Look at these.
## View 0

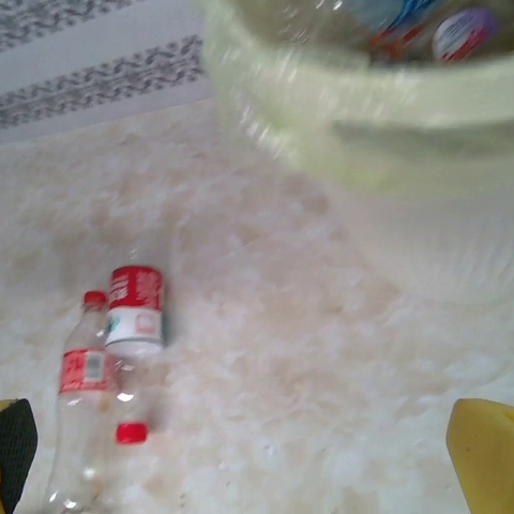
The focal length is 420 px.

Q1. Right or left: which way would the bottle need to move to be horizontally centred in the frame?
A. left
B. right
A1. B. right

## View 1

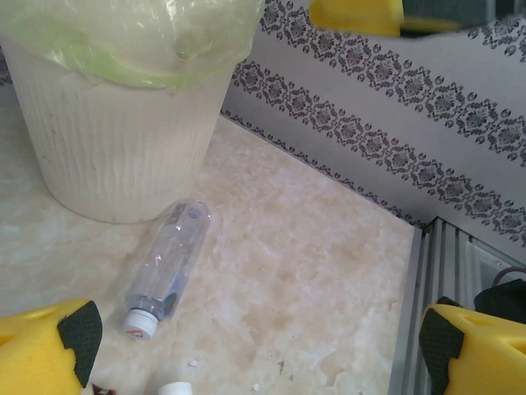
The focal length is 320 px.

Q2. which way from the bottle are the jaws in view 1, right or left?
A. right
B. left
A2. A. right

